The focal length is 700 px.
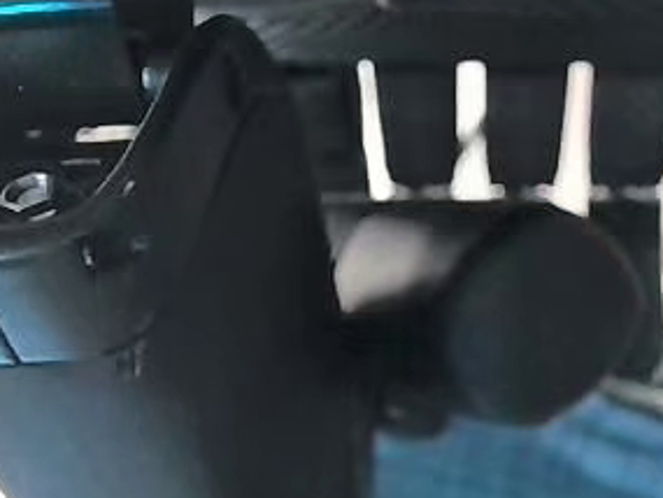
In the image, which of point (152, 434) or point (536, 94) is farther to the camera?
point (536, 94)

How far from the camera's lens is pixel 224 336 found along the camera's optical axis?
0.07 m

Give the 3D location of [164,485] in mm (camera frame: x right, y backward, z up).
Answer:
(-16, -70, -23)

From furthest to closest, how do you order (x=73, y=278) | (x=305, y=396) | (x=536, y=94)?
1. (x=536, y=94)
2. (x=305, y=396)
3. (x=73, y=278)

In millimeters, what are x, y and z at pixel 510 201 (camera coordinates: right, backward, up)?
(29, -112, 8)

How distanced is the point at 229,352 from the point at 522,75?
2.76 inches

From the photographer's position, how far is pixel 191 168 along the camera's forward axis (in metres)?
0.07

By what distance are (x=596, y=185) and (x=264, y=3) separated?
2.71 inches

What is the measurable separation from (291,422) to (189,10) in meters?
0.04

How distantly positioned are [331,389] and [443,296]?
2.1cm

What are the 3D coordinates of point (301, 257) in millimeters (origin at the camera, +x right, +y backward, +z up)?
(-3, -83, -1)

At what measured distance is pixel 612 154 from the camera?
0.400 ft

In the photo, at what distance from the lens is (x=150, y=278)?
6.4cm

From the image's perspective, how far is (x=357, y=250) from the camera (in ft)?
0.38

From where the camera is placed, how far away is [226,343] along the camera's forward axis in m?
0.07

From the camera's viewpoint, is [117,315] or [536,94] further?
[536,94]

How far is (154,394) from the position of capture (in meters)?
0.07

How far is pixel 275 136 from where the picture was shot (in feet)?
0.25

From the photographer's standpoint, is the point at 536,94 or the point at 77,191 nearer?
the point at 77,191

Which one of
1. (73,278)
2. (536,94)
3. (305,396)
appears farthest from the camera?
(536,94)

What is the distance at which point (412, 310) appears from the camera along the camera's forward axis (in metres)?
0.10

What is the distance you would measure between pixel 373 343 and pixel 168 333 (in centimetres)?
4.1
